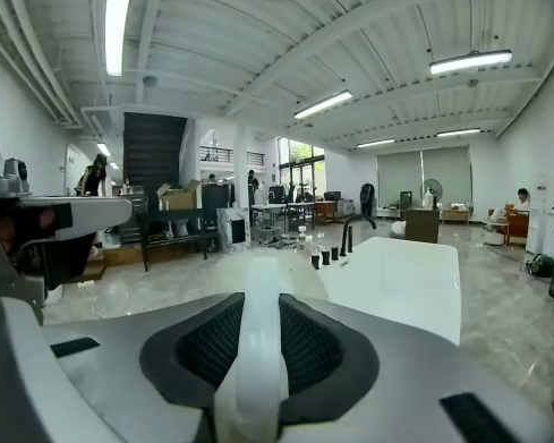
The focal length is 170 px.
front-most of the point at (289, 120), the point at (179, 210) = The point at (179, 210).
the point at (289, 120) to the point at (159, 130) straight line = 311 centimetres.
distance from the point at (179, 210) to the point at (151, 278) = 105 centimetres.
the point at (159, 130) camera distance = 295 centimetres.
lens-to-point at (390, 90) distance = 235 centimetres.
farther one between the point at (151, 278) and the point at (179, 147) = The point at (179, 147).
